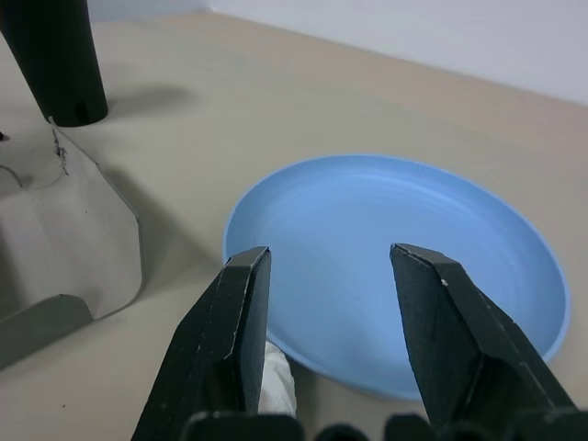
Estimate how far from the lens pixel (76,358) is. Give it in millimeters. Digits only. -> 166
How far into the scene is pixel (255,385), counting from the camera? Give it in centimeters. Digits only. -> 7.5
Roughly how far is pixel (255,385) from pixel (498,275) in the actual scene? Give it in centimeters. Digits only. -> 19.4
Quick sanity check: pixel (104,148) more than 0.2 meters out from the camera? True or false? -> true
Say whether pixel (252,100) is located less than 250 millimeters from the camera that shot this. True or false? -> false
